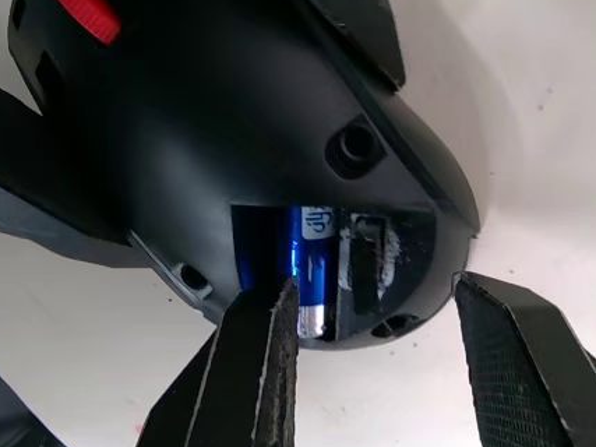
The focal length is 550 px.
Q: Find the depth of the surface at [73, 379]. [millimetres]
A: roughly 172 mm
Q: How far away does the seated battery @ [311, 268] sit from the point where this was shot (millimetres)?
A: roughly 116 mm
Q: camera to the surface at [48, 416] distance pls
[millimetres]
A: roughly 180 mm
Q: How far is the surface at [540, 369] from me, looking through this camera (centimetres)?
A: roughly 6.4 cm
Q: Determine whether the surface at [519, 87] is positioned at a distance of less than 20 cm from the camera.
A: yes
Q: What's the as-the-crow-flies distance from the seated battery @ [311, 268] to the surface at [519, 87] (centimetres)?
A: roughly 5.7 cm
